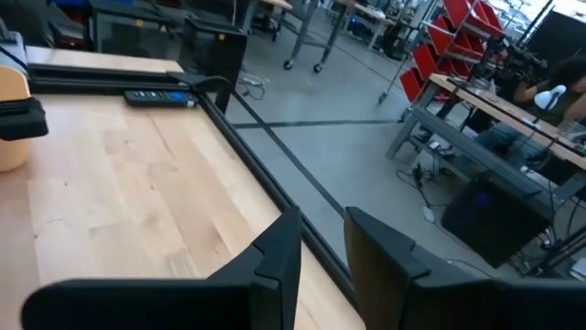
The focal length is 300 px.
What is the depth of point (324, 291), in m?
0.387
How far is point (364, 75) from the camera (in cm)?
496.1
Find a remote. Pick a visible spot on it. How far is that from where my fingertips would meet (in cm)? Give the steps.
Where the fingertips would meet: pixel (322, 217), depth ≈ 10.9 cm
Remote: pixel (145, 99), depth ≈ 55.4 cm
Ahead = object depth - fingertip depth = 55.4 - 10.9 = 44.5 cm
Right of the fingertips ≈ -29.2 cm
Down from the fingertips ≈ -14.6 cm
Straight-line distance = sqrt(ahead^2 + right^2 + down^2) = sqrt(44.5^2 + (-29.2)^2 + (-14.6)^2) = 55.2 cm
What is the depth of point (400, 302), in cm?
6.1
